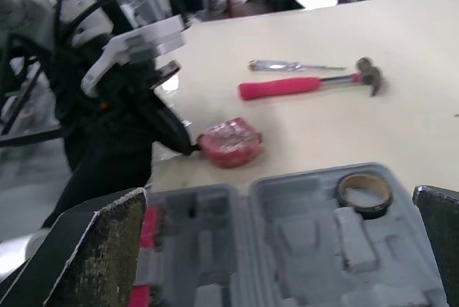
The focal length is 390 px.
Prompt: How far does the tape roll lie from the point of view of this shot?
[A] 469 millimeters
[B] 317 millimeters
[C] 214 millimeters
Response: B

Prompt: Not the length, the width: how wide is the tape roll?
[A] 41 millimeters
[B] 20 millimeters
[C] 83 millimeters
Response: A

